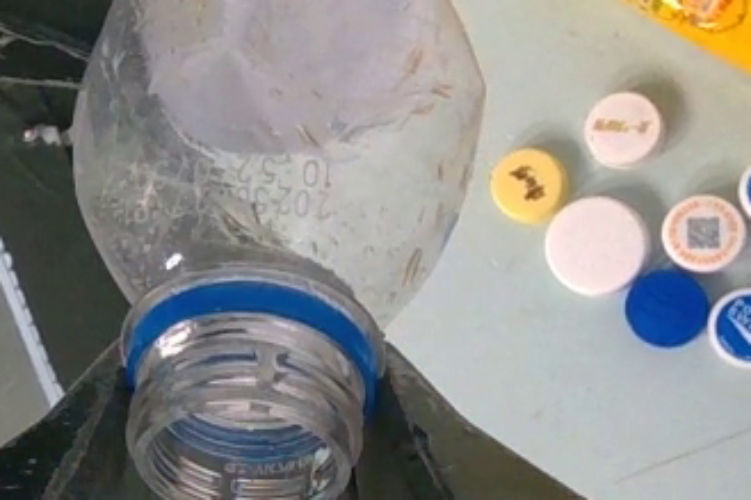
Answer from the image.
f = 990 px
Question: Which way would a fan aimed from the yellow cap at (530, 176) at the blue bottle cap at (665, 295) push the air, right or left as seen by the camera?
Answer: right

Question: Which way, right or left, would the yellow cap at (530, 176) travel in the picture if someone kicked it straight away from the blue bottle cap at (665, 295)?
Answer: left

Question: To hold on to the white cap at (596, 231) for as long as possible while panning, which way should the camera go, left or right?
Answer: right

Question: Which way does the white cap at (596, 231) travel if it's shoved inward, toward the photo's middle, left or right?
Answer: left

